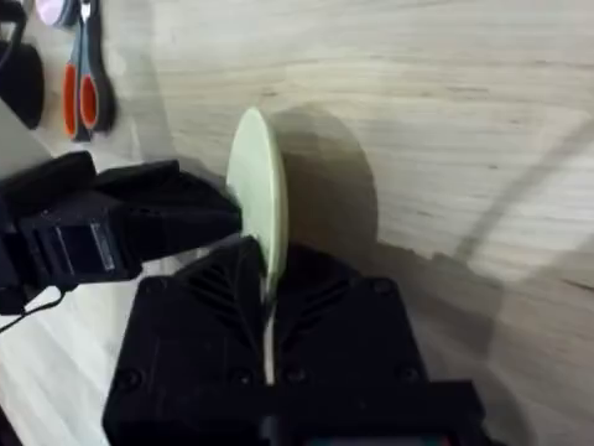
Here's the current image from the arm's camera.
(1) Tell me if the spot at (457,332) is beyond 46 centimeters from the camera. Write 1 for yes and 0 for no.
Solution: 0
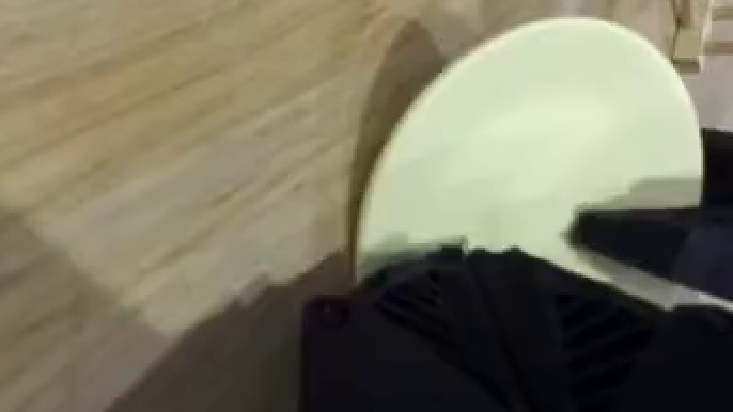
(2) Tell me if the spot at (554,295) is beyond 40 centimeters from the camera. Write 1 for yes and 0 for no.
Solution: 0
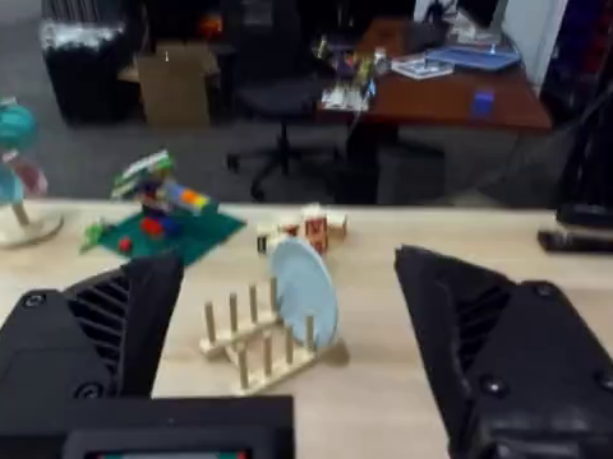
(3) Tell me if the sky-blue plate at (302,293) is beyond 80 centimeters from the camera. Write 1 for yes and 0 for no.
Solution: 0
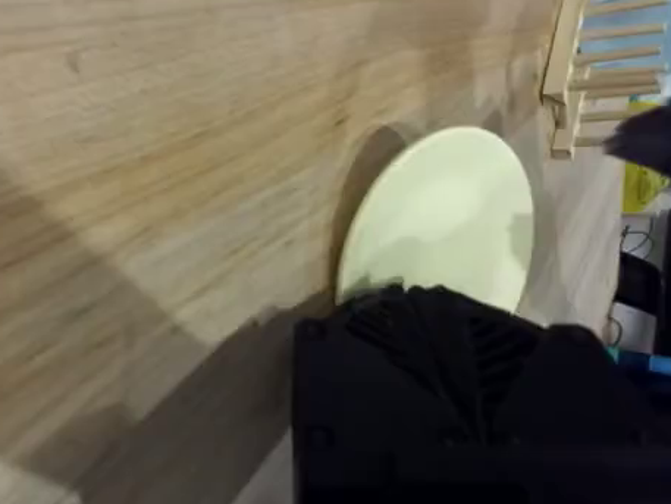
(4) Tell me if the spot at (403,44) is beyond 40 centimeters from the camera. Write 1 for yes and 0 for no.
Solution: 0
